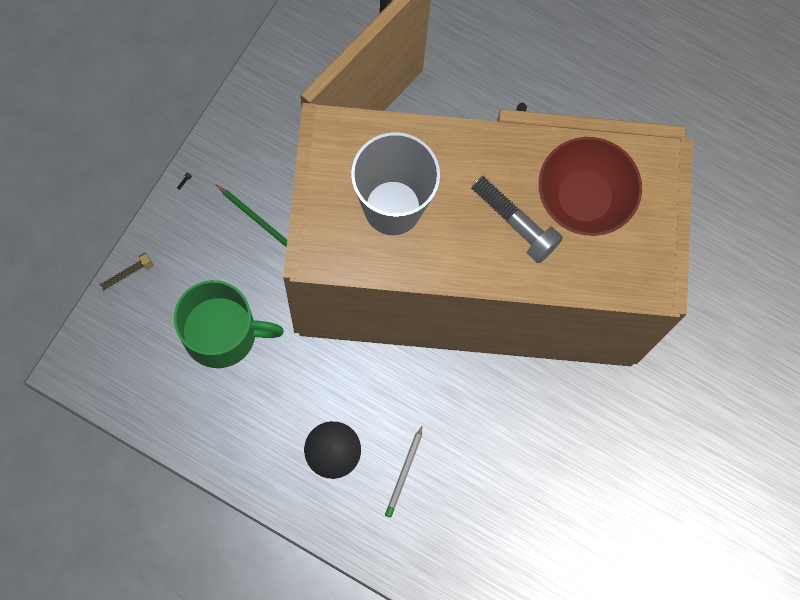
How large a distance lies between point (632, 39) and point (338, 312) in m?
0.565

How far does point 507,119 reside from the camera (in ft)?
4.815

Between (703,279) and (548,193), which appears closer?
(548,193)

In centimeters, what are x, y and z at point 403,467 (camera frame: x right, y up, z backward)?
(0.4, -19.8, -162.7)

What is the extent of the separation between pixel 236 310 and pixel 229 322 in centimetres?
1.7

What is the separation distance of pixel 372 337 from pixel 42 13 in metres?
1.417

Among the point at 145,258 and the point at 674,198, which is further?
the point at 145,258

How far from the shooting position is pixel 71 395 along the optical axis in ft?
5.388

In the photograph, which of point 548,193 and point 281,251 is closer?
point 548,193

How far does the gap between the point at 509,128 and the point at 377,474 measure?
0.447m

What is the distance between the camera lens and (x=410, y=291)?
1.418 metres

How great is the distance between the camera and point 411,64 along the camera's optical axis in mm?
1689

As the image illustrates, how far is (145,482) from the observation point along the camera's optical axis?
250.8cm

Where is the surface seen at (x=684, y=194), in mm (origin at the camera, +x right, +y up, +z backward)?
(300, 111, -1453)

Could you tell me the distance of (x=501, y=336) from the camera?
1577 mm

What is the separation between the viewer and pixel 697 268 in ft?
5.595

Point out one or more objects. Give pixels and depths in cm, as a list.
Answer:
- bowl (590, 186): 144.8 cm
- ball (332, 450): 156.9 cm

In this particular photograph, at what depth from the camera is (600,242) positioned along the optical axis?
1437mm
